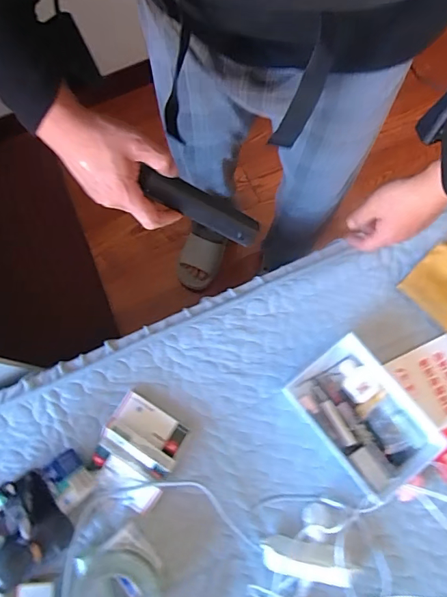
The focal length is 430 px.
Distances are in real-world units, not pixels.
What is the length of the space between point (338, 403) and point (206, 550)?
12.44 inches

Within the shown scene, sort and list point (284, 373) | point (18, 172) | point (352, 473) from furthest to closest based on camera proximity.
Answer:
1. point (18, 172)
2. point (284, 373)
3. point (352, 473)

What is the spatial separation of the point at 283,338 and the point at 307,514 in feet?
0.91

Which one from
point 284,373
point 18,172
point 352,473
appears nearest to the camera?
point 352,473

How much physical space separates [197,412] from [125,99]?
752 mm

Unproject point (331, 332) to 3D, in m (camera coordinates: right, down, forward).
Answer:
(0.187, 0.057, 0.761)

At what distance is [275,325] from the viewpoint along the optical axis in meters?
0.77

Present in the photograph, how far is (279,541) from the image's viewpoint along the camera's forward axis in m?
0.68

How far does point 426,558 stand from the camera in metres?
0.70

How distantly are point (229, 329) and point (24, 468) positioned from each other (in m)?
0.42

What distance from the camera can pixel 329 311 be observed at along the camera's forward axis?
2.513 ft

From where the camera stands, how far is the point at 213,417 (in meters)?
0.75

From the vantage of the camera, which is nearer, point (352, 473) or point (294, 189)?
point (352, 473)

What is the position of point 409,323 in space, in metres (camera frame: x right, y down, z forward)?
(0.325, 0.042, 0.766)

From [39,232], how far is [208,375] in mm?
970

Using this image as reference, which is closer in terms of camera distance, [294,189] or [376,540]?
[376,540]

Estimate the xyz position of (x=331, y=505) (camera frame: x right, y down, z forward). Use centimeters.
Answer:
(16.5, 31.6, 68.3)

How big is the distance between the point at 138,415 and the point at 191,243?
624 millimetres

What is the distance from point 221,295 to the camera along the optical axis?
788mm

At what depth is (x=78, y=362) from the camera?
753 mm

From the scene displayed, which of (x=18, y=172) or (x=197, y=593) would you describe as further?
(x=18, y=172)

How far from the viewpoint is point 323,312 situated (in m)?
0.77

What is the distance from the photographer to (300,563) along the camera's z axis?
653mm
